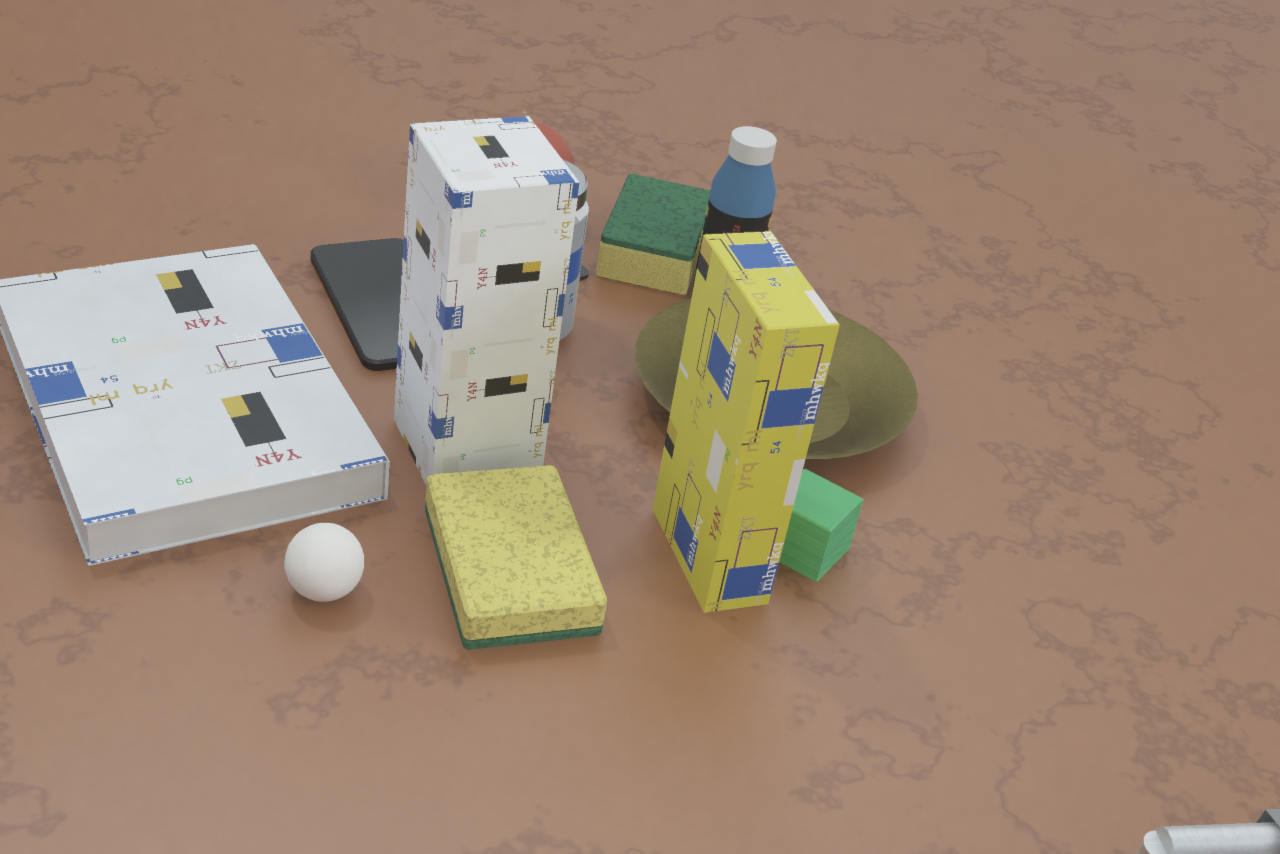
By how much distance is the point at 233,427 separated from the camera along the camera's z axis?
855 mm

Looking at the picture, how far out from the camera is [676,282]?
107.6 cm

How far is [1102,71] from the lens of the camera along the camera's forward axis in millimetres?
1527

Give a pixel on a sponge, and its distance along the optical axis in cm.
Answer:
(513,557), 80.6 cm

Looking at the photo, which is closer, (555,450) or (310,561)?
(310,561)

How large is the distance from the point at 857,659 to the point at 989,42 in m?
0.918

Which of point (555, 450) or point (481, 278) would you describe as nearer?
point (481, 278)

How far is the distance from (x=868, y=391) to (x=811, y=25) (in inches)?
24.99

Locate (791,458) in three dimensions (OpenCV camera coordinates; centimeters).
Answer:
(7.6, 1.6, 77.8)

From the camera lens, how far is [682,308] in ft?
3.373

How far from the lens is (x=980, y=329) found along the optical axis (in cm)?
110.3

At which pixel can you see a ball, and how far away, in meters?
[324,562], 0.772 meters

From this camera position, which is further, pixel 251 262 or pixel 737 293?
pixel 251 262

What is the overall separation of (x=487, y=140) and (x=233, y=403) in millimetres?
212

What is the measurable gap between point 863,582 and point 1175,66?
36.55 inches

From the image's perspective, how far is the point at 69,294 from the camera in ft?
3.065

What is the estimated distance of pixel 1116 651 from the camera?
2.789 feet

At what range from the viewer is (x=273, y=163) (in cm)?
115.3

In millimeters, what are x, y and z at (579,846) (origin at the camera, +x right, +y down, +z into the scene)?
(-27, 188, 696)
